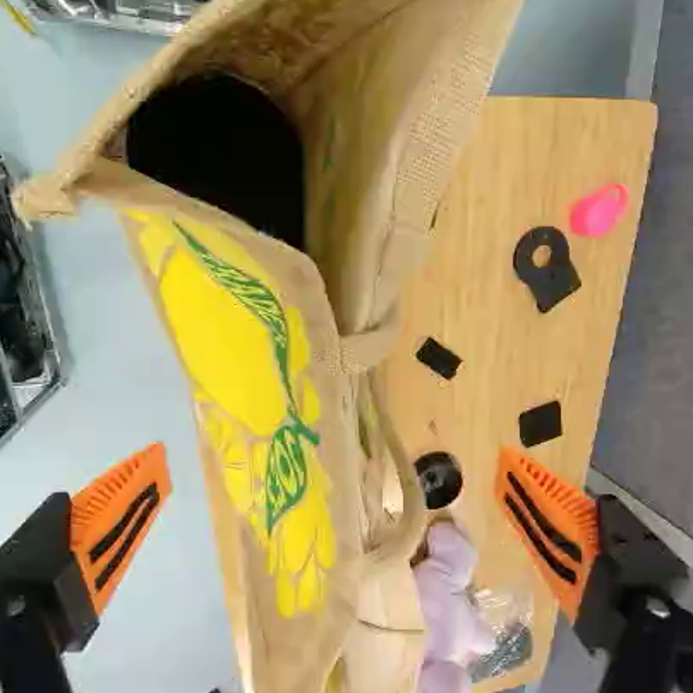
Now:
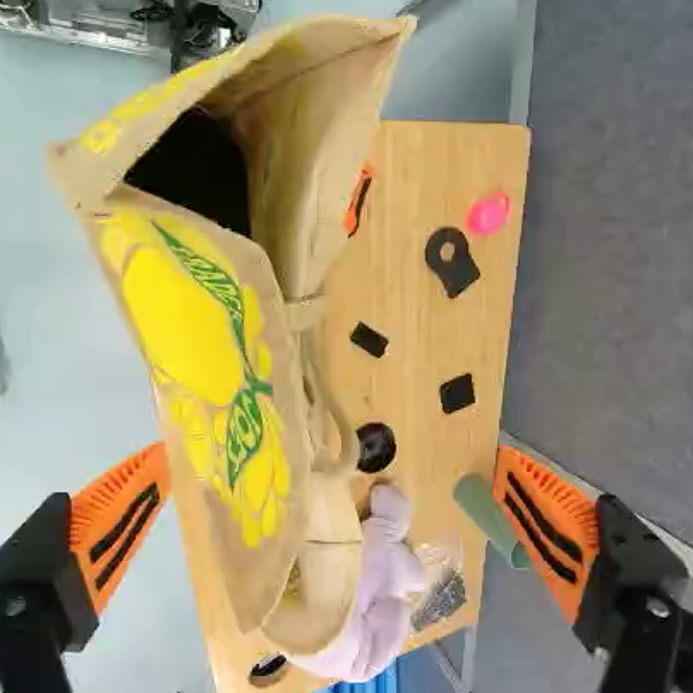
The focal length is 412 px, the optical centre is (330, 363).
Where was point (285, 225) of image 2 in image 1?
[347, 229]
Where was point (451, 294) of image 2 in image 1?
[543, 307]
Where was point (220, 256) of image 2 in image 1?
[259, 268]
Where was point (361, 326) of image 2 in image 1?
[430, 343]
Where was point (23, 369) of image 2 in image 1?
[86, 362]
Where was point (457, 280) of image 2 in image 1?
[550, 291]
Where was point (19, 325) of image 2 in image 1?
[82, 318]
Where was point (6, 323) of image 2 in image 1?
[69, 316]
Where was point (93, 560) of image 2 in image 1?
on the gripper
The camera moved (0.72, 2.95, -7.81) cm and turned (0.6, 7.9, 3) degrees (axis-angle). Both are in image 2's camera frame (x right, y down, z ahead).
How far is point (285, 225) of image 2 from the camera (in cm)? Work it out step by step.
In image 1: (347, 229)
Lens distortion: small
With the camera's turn undone = (347, 229) rotated by (-0.6, -7.9, -3) degrees = (283, 234)
Parallax in y = 234 - 225 = 9 px, too small to triangulate
Depth ≈ 28.6 cm
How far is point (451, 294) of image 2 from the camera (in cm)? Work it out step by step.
In image 1: (543, 307)
Lens distortion: small
With the camera's turn undone = (543, 307) rotated by (-0.6, -7.9, -3) degrees = (472, 306)
Parallax in x = 472 - 451 = 21 px
Pixels from centre = 472 - 330 = 142 px
Depth = (focal length × move right - pixels from centre × move ahead) / parallax = (412 × 0.72 - 142 × (-7.81)) / 21 = (296.64 - (-1109.02)) / 21 = 1405.66 / 21 = 66.9 cm
